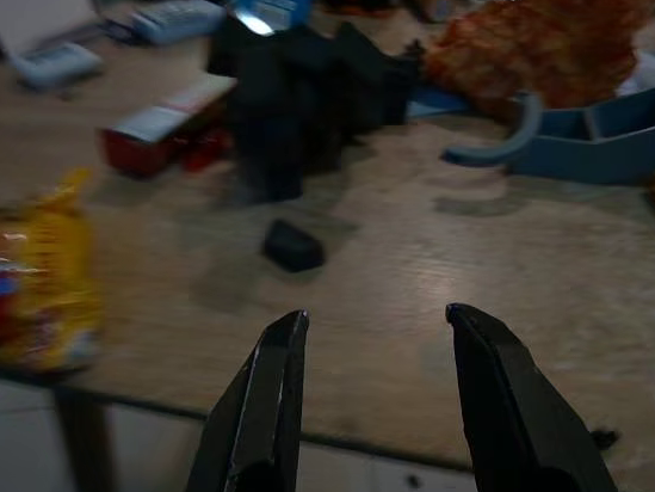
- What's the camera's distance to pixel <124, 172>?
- 14.2 inches.
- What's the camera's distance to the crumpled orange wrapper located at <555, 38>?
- 13.3 inches.
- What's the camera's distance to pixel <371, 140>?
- 15.7 inches.
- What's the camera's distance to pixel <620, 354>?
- 8.4 inches.
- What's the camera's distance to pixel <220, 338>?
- 9.2 inches.
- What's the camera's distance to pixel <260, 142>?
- 11.1 inches.
